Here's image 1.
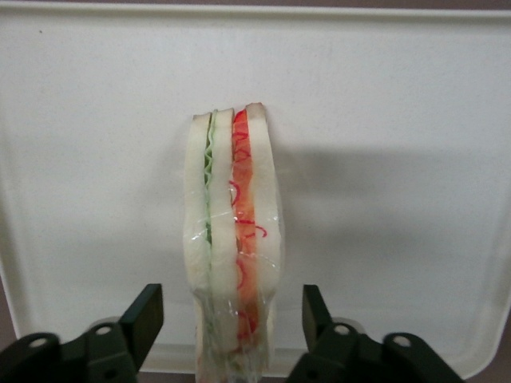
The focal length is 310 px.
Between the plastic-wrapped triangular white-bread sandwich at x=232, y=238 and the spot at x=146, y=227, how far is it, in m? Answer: 0.101
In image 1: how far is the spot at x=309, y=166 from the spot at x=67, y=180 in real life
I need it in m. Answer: 0.169
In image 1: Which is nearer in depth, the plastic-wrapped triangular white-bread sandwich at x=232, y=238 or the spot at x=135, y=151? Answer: plastic-wrapped triangular white-bread sandwich at x=232, y=238
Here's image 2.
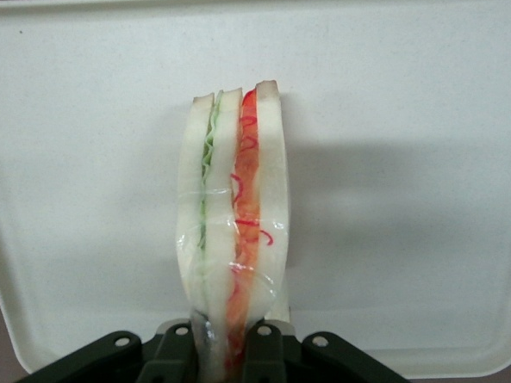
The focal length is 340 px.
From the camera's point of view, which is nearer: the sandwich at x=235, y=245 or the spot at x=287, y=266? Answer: sandwich at x=235, y=245
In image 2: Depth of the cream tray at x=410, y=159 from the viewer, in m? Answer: 0.212
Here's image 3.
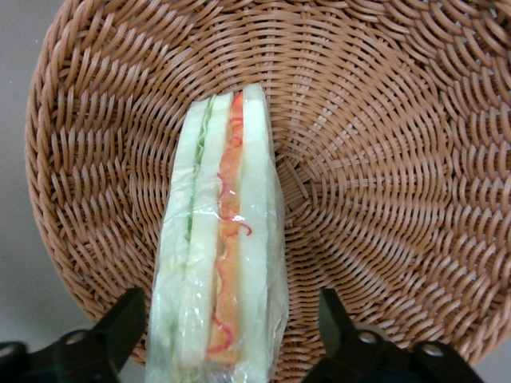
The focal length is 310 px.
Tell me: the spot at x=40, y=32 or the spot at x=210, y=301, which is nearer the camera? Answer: spot at x=210, y=301
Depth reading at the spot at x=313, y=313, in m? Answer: 0.228
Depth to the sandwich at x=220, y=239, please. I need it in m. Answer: 0.132
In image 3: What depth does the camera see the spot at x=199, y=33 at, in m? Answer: 0.188
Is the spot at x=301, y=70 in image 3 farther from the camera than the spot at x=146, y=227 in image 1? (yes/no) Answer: No
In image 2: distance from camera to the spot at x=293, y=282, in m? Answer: 0.238
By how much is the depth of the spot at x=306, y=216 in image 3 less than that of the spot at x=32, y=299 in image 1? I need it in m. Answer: 0.035
